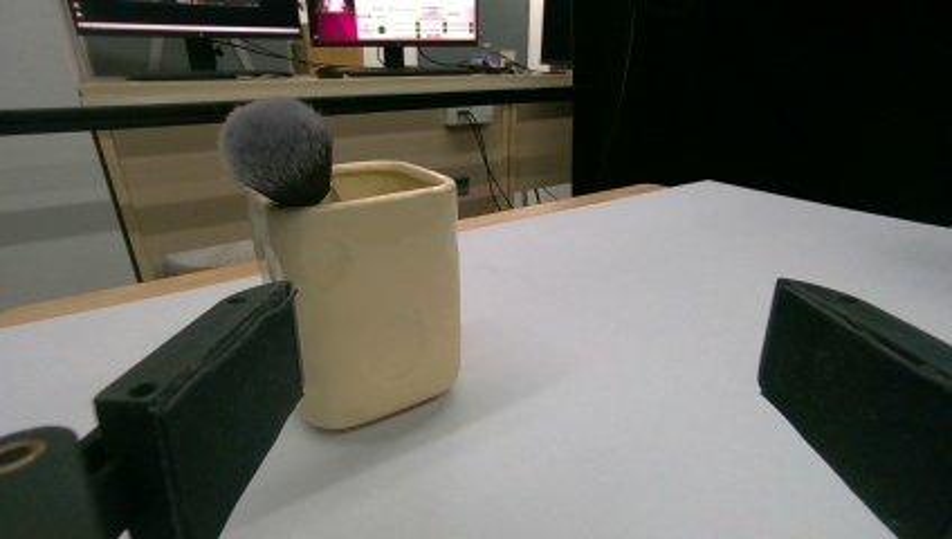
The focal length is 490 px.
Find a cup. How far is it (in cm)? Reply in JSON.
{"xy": [367, 293], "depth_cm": 20.5}
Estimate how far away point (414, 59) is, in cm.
205.0
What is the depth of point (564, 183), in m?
1.974
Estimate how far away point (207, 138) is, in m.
1.237
